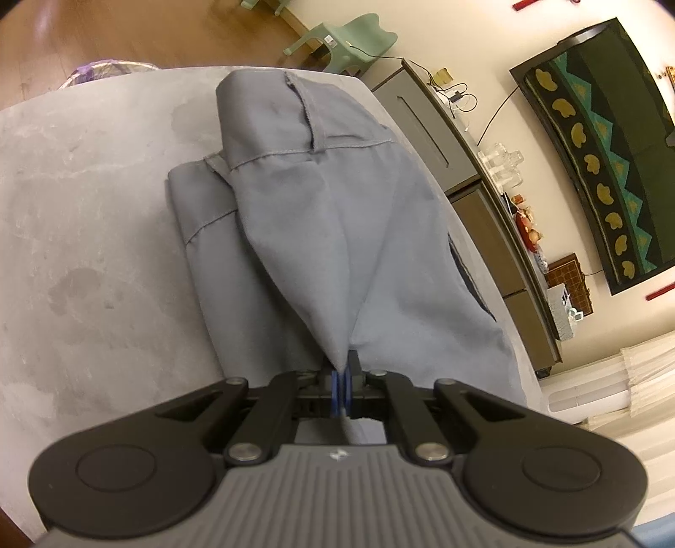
Q1. Which is the more faraway one, the spot at column 568, row 112 or the spot at column 232, row 365?
A1. the spot at column 568, row 112

Q2. camera to the spot at column 542, row 243 distance pls
[millimetres]
A2. roughly 1619 millimeters

Q3. Estimate the camera's range to the spot at column 356, row 401. [millimetres]
A3. roughly 97 millimeters

Q4. distance the spot at column 139, row 116 and the spot at column 175, row 342
[millimetres]
A4. roughly 159 millimeters

Q5. Give me the range from the camera to the spot at column 587, row 419. [millimetres]
A5. roughly 1540 millimeters

Q6. Kindly provide the distance between the spot at column 568, row 112 and the spot at column 542, row 243. [millimetres]
A6. roughly 815 millimeters

Q7. Where along the depth axis is the spot at column 175, row 342, counting from the camera, in millimetres?
A7. roughly 145 millimeters

Q8. Guess how far the spot at column 139, row 116 is from the lens. [millimetres]
A8. roughly 163 millimeters

